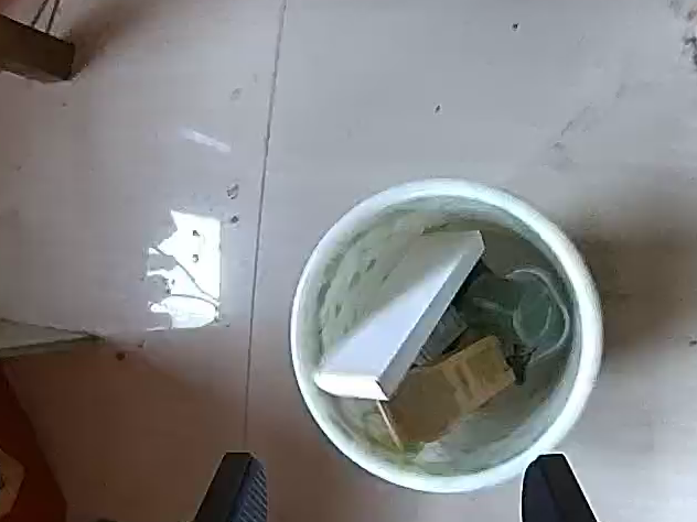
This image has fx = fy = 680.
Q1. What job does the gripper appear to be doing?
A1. Possibly putting rubbish in a bin

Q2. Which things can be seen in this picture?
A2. There is a round white container holding a white box, a brown box and a clear cup-like item, with two dark gripper tips and a pale floor around it.

Q3. Looking at the picture, what's the actual width of the bin at (579,393) (millimetres)? Tell me briefly.
A3. Something like 182 mm.

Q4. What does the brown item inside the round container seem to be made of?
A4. It seems to be made of cardboard.

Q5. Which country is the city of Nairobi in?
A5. Nairobi is in Kenya.

